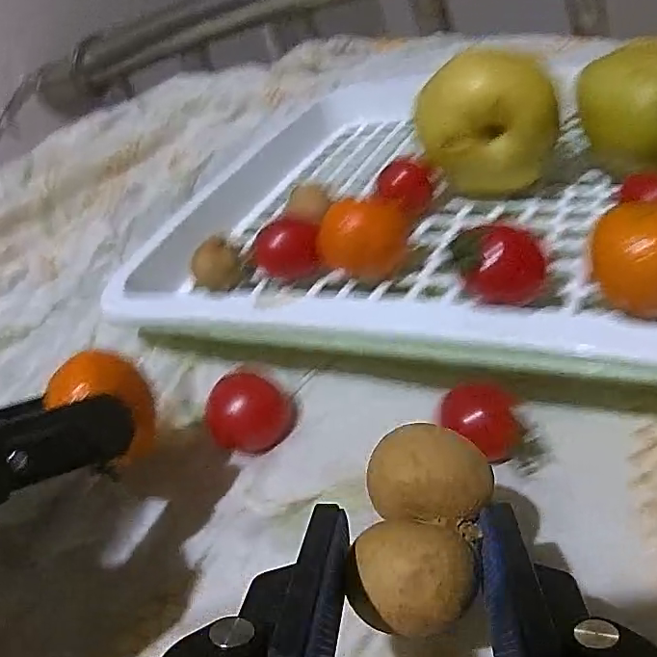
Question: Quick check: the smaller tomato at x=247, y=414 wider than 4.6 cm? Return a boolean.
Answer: False

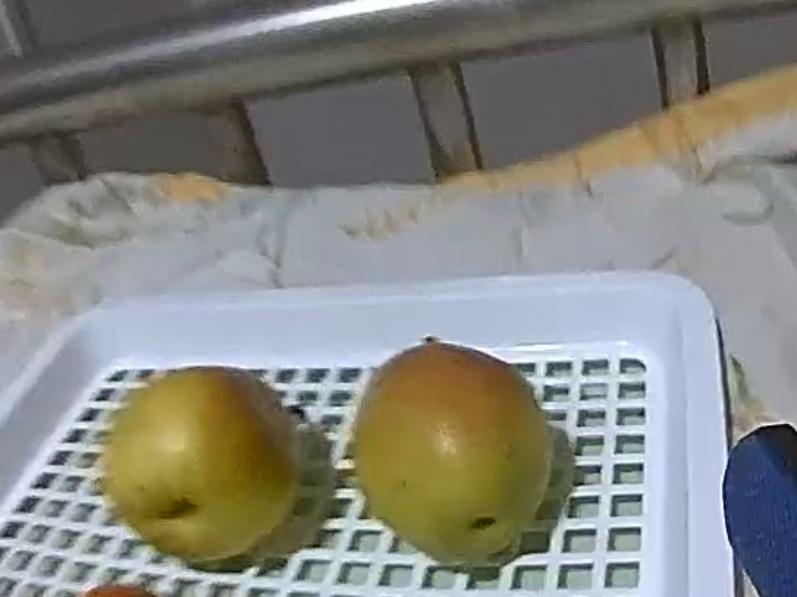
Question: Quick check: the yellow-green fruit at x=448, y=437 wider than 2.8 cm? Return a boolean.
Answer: True

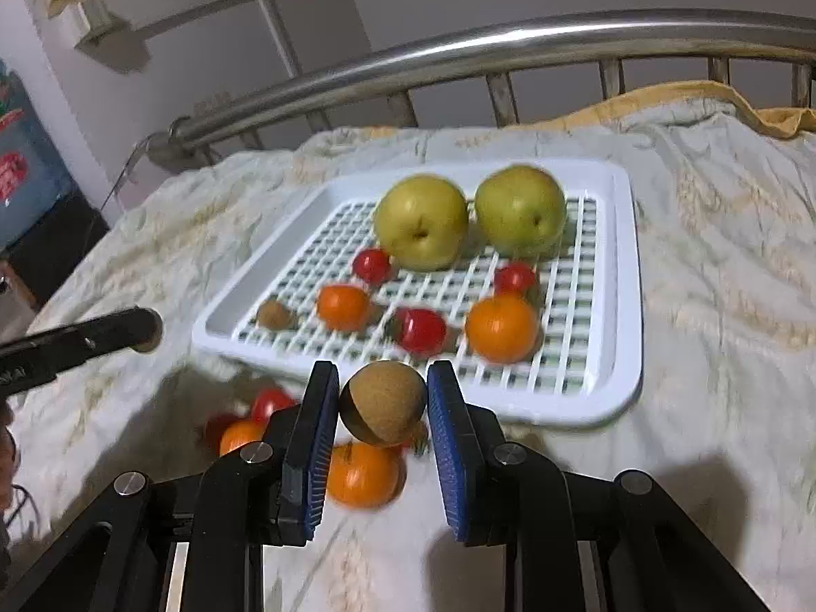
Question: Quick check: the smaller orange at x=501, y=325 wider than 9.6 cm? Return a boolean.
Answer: False

